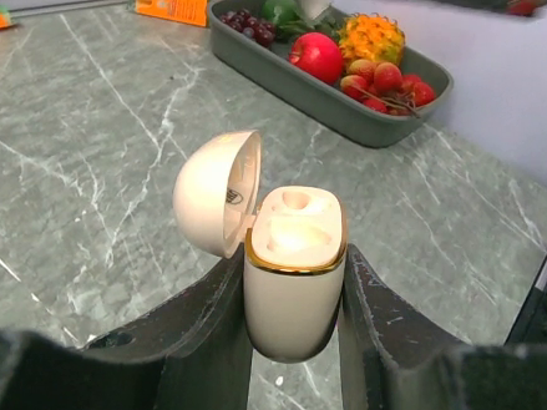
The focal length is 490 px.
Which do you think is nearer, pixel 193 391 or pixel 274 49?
pixel 193 391

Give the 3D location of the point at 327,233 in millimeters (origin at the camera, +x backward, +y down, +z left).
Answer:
(-116, 7, -13)

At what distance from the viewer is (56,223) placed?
44.1cm

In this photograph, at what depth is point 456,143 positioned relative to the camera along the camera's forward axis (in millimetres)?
711

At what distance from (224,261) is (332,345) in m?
0.310

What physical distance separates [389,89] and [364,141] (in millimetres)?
81

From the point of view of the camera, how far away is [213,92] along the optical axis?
0.650 metres

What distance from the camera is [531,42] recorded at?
65.9cm

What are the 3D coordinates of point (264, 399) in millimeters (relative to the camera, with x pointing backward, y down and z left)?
(-365, 144, 6)

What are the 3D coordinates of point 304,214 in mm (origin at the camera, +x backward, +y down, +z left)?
(-124, 2, -8)

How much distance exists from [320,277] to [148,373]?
0.055 m

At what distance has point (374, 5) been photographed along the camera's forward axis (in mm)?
787

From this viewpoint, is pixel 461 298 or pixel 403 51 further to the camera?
pixel 403 51

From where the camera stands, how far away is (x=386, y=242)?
519 mm

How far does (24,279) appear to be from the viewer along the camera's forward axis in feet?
1.293

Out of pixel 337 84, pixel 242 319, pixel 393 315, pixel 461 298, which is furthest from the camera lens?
pixel 337 84

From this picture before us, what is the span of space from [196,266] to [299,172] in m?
0.188

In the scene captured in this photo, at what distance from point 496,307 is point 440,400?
1.670 feet

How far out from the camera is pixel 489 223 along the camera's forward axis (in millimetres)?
586

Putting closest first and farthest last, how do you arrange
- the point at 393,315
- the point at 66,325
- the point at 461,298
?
the point at 393,315
the point at 66,325
the point at 461,298

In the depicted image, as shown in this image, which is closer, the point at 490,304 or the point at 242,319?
the point at 242,319

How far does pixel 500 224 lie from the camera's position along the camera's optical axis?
0.590 meters

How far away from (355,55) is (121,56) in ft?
1.079
